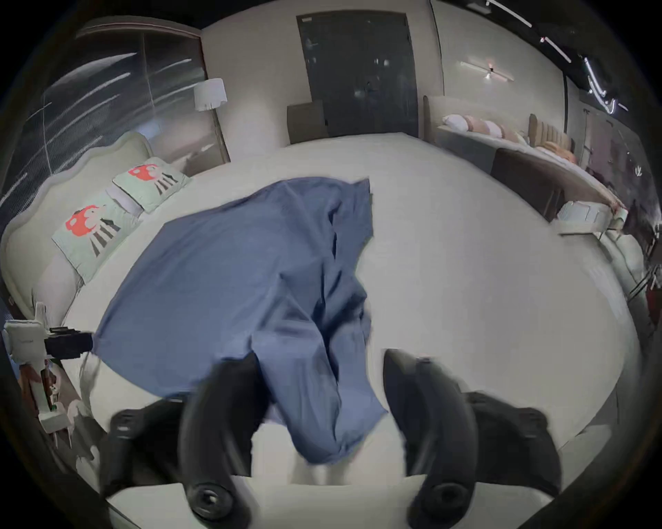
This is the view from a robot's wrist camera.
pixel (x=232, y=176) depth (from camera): 0.740 m
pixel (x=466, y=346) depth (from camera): 0.144 m
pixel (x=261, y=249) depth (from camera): 0.264 m
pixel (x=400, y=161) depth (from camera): 0.539 m
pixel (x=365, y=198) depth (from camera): 0.343 m
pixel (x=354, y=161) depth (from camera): 0.574 m
